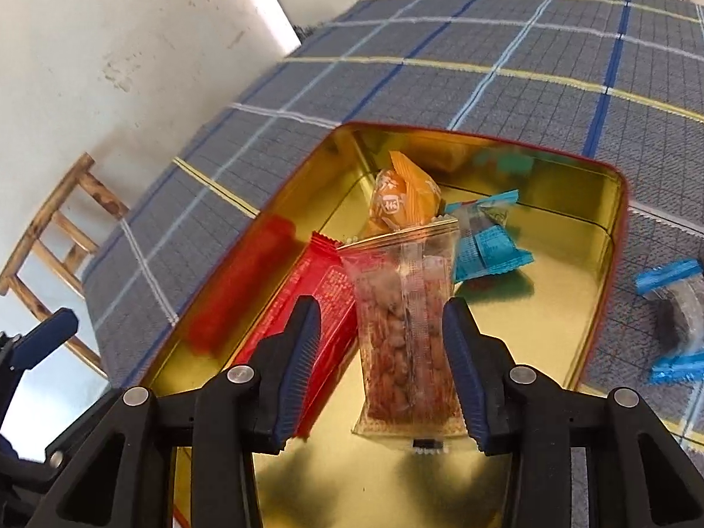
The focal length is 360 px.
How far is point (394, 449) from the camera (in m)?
0.141
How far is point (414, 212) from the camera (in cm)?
18.2
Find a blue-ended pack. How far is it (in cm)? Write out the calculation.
Pixel: (486, 247)
Opposite edges: (479, 200), (495, 274)
Span in the image = sqrt((495 - 479)^2 + (274 - 200)^2) = 76 px
True span ≈ 3.7 cm
Depth = focal length * true span / span in the image = 360 * 3.7 / 76 = 17.5 cm
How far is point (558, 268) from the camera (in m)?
0.167
